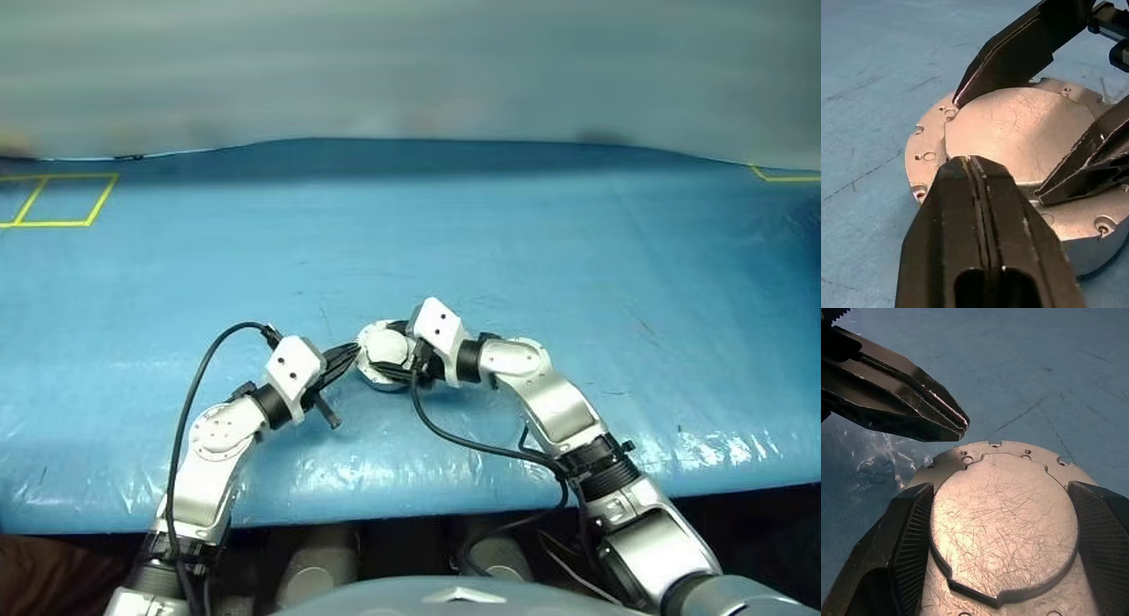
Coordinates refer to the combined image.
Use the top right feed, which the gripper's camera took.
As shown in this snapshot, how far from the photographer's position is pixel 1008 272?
0.203 feet

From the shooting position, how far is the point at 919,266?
0.204 ft

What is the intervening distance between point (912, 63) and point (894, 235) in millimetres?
159

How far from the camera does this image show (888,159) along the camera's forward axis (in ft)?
0.646

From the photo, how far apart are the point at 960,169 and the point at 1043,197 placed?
41 mm

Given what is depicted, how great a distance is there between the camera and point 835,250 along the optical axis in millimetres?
156

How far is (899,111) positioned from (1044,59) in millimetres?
109

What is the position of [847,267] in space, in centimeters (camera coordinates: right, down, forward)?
(-5.6, 5.0, 14.9)

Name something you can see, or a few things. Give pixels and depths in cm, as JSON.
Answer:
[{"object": "round silver motor housing", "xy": [1079, 238], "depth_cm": 11.4}]

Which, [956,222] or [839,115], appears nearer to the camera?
[956,222]

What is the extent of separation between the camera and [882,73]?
27.0cm

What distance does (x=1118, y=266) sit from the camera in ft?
0.465

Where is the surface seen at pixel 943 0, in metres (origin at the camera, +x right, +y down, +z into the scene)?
(-0.034, -0.167, 0.370)

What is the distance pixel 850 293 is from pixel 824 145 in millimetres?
104

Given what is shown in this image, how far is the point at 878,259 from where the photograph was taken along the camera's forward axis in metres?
0.152

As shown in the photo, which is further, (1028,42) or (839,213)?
(839,213)

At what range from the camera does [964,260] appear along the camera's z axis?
0.061m
